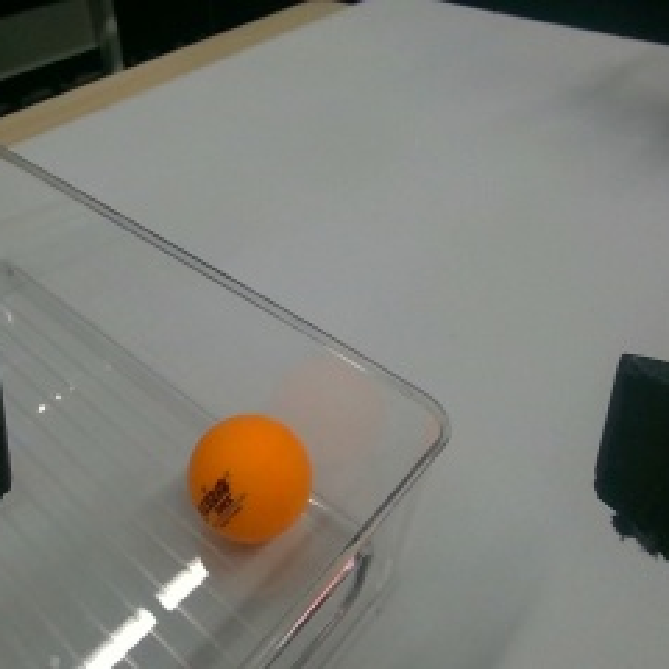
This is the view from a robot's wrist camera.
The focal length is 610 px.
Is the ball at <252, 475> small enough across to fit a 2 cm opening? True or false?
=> false
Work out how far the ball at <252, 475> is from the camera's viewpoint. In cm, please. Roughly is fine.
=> I'd estimate 18 cm.
